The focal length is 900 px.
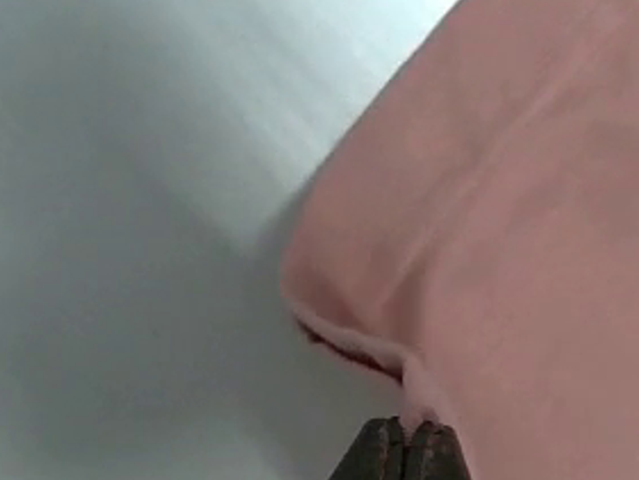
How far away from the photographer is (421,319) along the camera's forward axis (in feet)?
0.635

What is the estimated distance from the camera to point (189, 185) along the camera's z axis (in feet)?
0.603

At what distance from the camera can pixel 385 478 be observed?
11.1cm

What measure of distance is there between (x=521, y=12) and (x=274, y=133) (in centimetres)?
5.3

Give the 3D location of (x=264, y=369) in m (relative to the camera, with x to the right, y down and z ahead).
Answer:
(-0.012, 0.028, 0.197)

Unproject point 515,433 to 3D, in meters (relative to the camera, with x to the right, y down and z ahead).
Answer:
(0.046, 0.045, 0.204)

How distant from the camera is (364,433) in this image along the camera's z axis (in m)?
0.135

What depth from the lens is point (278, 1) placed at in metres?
0.173

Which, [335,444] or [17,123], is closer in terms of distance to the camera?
[17,123]

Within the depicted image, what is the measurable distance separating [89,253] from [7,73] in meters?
0.036

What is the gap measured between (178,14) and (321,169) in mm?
39

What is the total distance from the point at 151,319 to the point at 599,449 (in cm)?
10.9

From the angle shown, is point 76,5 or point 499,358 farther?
point 499,358

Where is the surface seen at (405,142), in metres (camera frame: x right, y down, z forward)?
(0.018, -0.019, 0.182)

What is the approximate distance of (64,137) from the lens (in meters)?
0.180

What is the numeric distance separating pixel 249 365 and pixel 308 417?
0.73 inches

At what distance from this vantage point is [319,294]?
19.1 cm

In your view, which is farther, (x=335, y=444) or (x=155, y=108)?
(x=335, y=444)

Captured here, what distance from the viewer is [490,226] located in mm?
188

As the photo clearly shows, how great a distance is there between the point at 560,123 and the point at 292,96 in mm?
54

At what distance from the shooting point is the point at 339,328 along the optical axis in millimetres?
193
